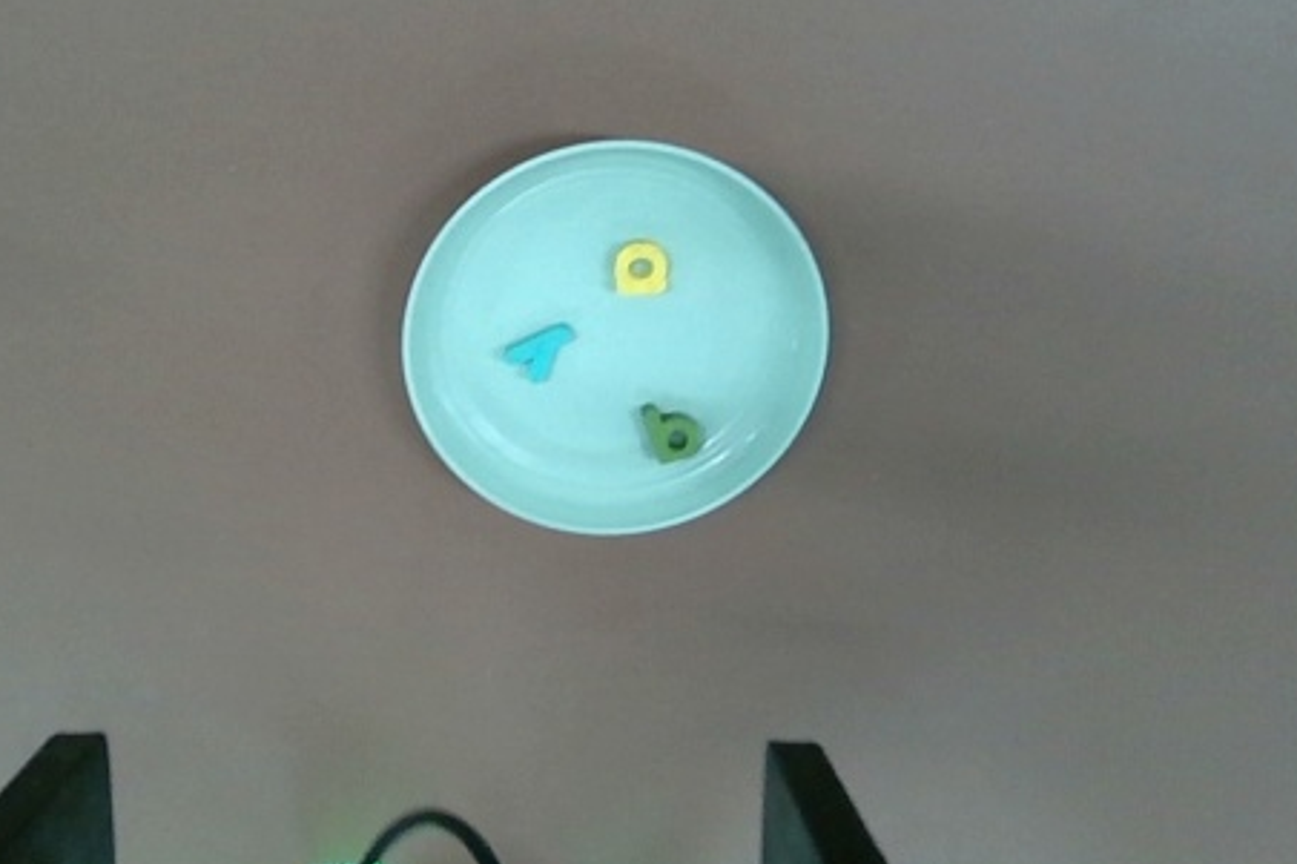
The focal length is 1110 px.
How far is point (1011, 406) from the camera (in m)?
0.556
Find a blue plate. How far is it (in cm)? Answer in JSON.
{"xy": [535, 363], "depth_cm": 53.8}
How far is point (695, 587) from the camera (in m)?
0.599
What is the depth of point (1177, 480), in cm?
57.3
